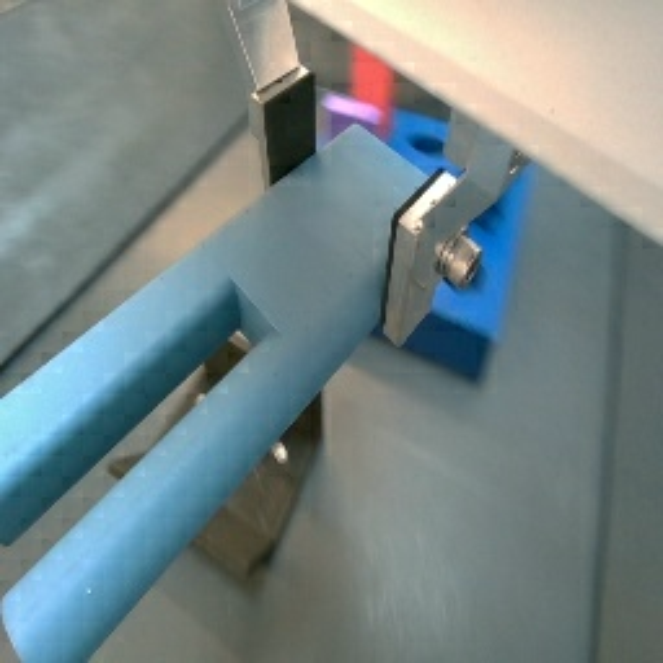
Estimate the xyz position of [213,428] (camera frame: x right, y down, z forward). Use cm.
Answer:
(-2.8, 1.9, 10.4)

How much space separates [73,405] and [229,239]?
5.7cm

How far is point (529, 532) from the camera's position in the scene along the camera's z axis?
11.57 inches

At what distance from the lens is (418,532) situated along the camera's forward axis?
0.969ft

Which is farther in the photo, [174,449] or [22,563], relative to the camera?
[22,563]

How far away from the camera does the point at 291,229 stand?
0.13m

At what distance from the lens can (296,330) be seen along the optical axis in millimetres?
116

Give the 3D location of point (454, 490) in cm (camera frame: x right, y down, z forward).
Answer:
(10.1, 9.2, 31.1)

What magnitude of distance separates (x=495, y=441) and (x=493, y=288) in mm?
97

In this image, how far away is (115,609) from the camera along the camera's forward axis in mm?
92

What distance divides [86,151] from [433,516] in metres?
0.45

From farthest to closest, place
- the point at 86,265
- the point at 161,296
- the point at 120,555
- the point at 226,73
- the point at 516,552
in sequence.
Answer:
the point at 226,73 → the point at 86,265 → the point at 516,552 → the point at 161,296 → the point at 120,555

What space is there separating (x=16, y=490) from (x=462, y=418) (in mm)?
312

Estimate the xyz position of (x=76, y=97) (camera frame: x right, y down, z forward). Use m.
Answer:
(-0.275, -0.196, 0.446)

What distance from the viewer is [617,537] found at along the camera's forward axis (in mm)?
278

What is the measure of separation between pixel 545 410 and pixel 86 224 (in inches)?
18.64

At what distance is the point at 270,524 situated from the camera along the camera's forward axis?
293 mm

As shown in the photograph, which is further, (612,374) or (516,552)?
(612,374)

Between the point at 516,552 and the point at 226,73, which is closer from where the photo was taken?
the point at 516,552

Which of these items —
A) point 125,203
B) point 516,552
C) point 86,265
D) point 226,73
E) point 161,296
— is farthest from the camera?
point 226,73

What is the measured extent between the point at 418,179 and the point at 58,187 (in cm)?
42.1

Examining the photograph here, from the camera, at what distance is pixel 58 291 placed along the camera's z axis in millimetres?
407

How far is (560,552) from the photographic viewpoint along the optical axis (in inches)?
11.28
